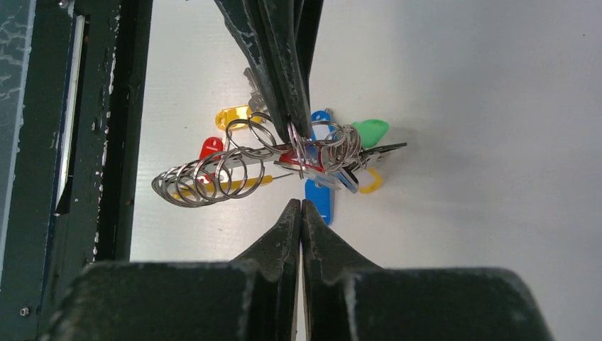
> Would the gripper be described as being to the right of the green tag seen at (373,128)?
Nope
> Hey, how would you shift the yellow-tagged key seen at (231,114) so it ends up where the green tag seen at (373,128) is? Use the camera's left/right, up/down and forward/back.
Right 5.3 in; down 0.7 in; back 1.2 in
